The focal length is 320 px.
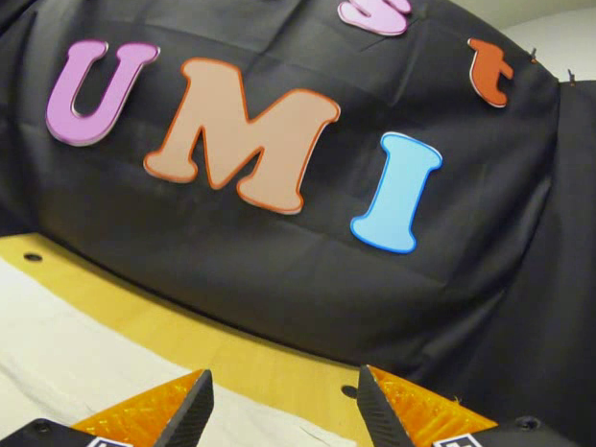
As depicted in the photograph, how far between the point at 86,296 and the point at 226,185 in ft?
1.374

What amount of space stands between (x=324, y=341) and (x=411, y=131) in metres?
0.600

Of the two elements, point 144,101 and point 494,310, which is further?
point 494,310

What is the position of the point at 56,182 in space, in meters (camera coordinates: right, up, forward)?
(-0.591, 0.126, 0.578)

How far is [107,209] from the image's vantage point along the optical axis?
0.609 m

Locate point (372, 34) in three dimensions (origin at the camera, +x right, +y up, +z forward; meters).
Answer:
(0.190, 0.536, 0.611)

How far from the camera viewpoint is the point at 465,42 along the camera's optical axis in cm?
65.8

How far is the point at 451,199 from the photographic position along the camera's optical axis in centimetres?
68.5

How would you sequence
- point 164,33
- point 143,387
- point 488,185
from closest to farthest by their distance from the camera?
point 143,387, point 164,33, point 488,185

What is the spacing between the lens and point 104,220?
0.616m

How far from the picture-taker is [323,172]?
0.632 metres

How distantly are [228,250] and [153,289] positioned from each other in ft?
0.809

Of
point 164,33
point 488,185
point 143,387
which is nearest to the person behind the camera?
point 143,387

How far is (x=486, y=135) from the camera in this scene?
67.5 cm

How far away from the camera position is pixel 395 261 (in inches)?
26.40

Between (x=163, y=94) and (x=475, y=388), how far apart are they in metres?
1.182

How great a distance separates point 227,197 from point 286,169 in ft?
0.447

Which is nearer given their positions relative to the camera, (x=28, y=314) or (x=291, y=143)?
(x=28, y=314)

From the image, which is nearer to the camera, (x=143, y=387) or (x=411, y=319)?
(x=143, y=387)

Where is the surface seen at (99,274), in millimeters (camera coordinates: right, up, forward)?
(-523, -147, 677)

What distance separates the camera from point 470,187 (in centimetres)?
68.9

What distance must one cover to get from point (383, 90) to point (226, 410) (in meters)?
0.777

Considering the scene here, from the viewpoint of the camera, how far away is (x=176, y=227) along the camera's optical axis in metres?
0.627
